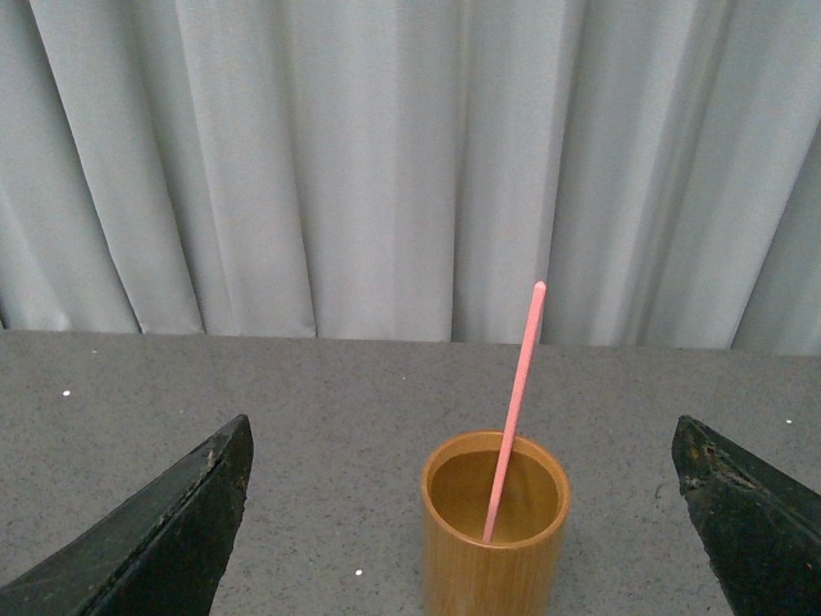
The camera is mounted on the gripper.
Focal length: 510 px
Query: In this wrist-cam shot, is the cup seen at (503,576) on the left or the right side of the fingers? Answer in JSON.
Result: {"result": "right"}
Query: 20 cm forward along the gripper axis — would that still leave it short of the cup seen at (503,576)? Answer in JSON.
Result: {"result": false}
